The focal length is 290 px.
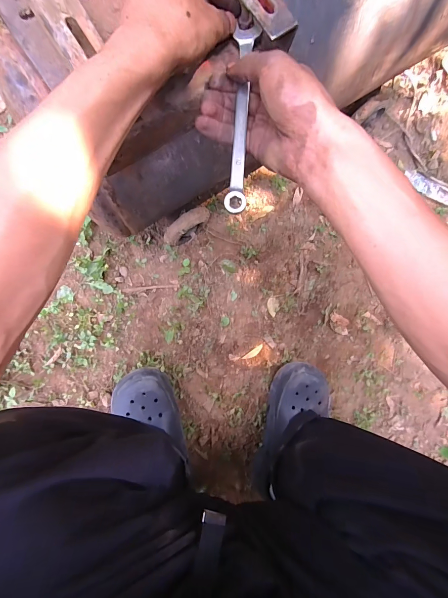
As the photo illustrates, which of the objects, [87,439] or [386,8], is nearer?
[87,439]

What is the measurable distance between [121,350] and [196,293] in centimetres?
18.2

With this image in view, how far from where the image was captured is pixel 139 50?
0.585 ft

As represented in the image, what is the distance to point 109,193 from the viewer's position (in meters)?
0.314

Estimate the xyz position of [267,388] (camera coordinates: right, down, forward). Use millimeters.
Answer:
(90, 184, 604)

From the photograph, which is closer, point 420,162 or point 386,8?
point 386,8

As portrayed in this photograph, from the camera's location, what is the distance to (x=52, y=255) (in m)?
0.174

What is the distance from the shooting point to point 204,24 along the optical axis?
8.14 inches

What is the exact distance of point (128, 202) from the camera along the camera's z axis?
1.096ft

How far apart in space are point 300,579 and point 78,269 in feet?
1.785

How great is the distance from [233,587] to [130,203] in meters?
0.408

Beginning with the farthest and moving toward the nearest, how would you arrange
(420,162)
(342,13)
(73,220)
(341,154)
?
1. (420,162)
2. (342,13)
3. (341,154)
4. (73,220)

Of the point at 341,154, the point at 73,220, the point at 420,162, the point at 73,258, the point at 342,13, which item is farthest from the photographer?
the point at 420,162

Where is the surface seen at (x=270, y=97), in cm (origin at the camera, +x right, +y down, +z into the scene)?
(3.5, -15.2, 22.1)

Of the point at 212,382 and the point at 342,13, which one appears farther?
the point at 212,382

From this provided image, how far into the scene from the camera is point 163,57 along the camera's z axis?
0.623 feet

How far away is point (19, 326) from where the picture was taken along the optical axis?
6.81 inches

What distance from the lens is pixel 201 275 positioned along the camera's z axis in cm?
57.7

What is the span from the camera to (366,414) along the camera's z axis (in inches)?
24.96

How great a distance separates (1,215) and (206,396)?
50.5cm

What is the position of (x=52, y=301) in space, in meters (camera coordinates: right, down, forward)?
(-0.321, 0.004, 0.548)

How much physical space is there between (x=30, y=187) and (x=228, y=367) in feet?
1.640

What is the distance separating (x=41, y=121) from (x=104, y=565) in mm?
284
